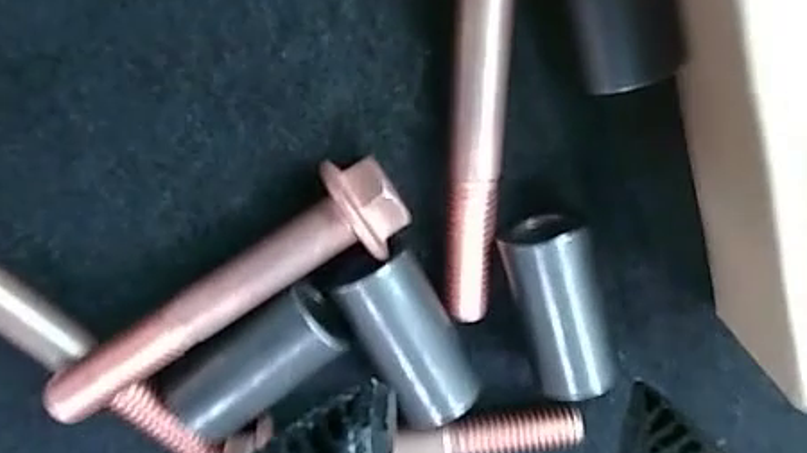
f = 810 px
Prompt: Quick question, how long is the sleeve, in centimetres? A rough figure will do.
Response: 4

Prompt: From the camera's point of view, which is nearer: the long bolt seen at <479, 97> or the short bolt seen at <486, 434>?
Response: long bolt

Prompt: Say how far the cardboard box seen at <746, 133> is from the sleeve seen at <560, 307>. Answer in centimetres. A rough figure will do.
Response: 5

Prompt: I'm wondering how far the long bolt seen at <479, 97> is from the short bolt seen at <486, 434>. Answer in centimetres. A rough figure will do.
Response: 8

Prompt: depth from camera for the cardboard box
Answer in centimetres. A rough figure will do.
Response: 13

